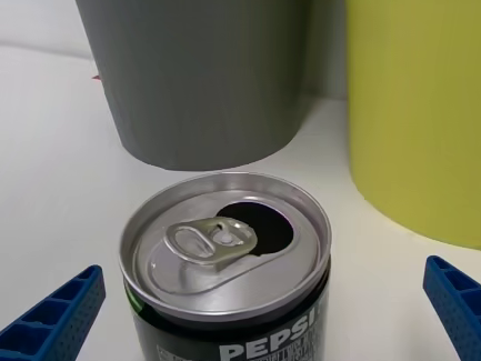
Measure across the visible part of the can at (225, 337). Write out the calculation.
Real size ≈ 4.6 cm
Opposite edges: (139, 337), (323, 337)
Apparent size = 323 - 139 = 184 px
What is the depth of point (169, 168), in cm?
32.9
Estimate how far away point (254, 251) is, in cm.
10.5
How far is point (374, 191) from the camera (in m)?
0.28
